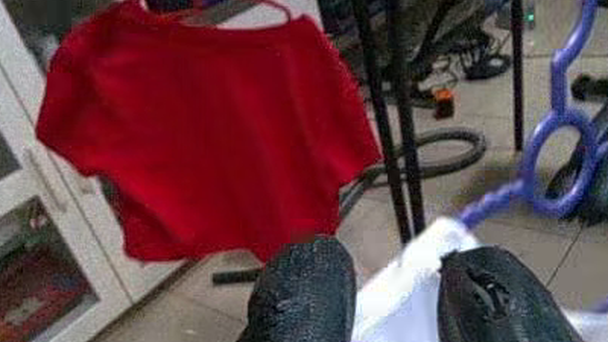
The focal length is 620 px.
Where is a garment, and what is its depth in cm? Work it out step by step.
Location: (228, 134)
Opposite edges: (39, 119), (378, 154)
Size in pixels = √((378 − 39)² + (154 − 119)²) = 341 px
Real size ≈ 44.9 cm
Depth = focal length × real size / size in pixels = 620 × 44.9 / 341 = 81.6 cm
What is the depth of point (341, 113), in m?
0.841
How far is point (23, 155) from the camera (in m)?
1.162
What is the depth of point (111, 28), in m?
0.751
